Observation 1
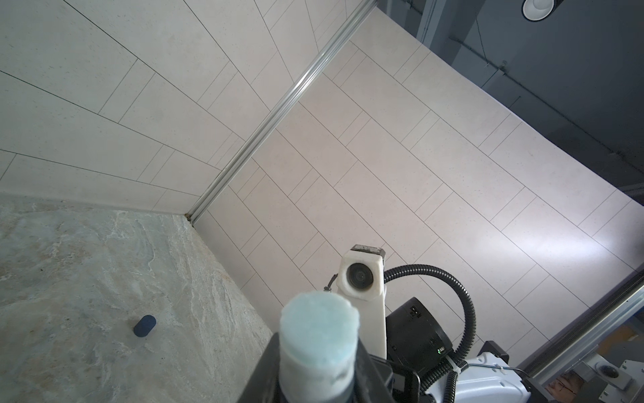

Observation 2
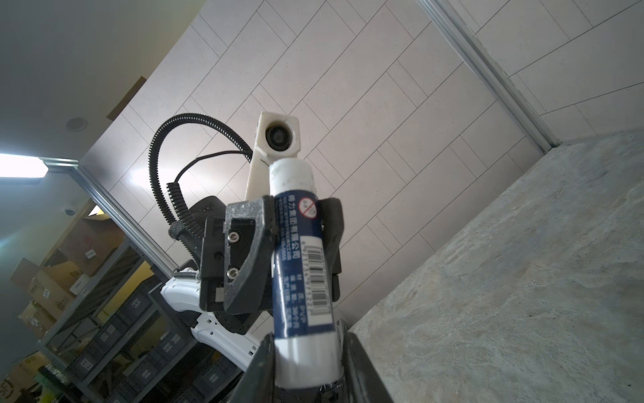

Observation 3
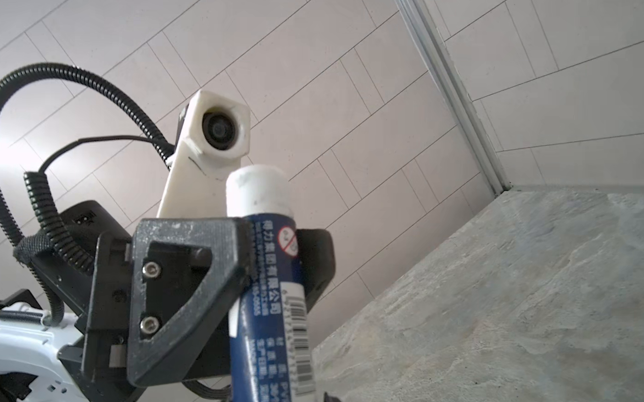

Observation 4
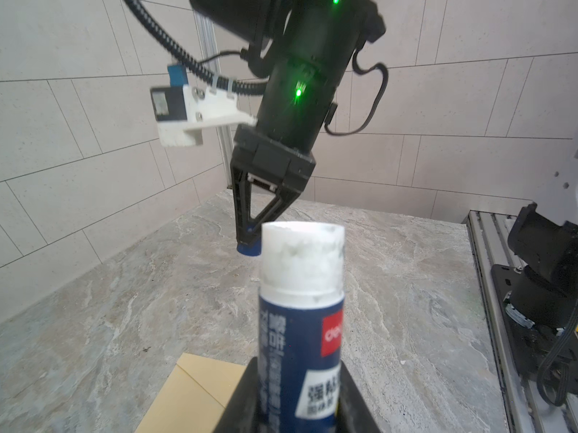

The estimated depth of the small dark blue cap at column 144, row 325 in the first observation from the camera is 40 cm.
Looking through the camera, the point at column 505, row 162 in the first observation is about 65 cm away.
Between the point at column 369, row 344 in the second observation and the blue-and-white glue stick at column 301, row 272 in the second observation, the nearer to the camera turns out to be the blue-and-white glue stick at column 301, row 272 in the second observation.
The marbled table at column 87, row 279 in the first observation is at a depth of 41 cm.
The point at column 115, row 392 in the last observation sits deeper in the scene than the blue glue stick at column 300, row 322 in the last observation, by 23 cm.
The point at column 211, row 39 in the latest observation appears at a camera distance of 71 cm.
